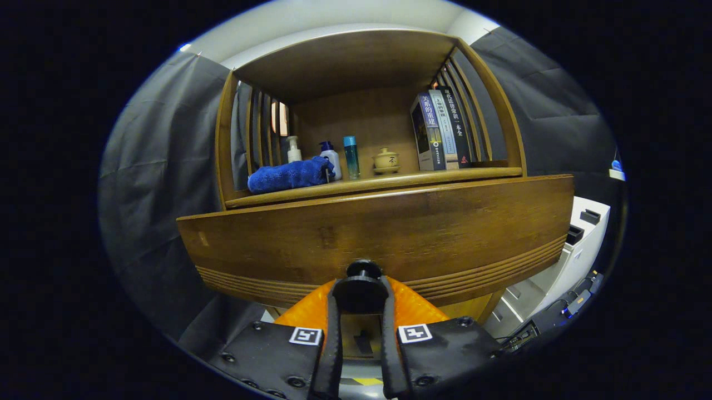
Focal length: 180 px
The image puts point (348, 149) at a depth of 52.4 centimeters.
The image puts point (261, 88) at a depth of 38.0 centimeters.
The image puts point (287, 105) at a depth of 56.3 centimeters.
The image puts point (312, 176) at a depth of 34.4 centimeters.
